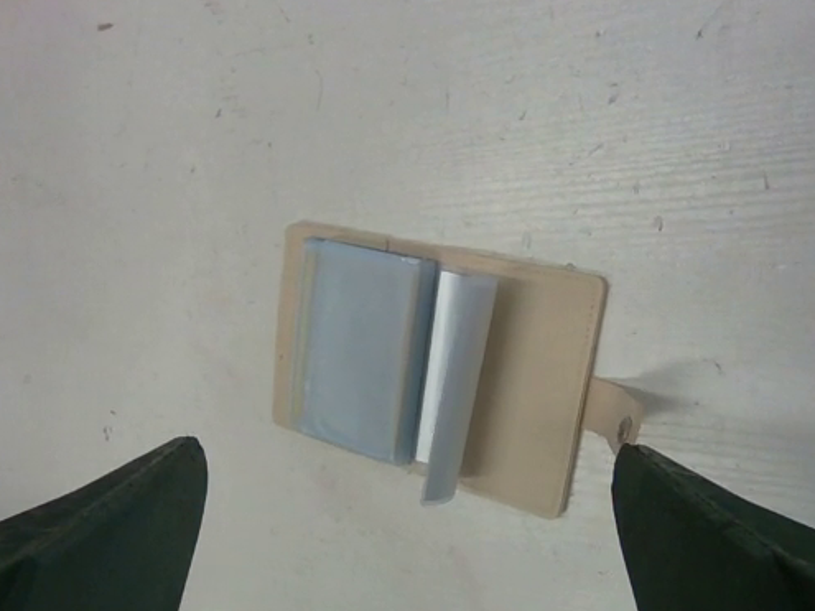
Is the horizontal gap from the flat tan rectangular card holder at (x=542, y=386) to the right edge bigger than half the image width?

no

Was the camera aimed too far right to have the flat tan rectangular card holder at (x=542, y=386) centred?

no

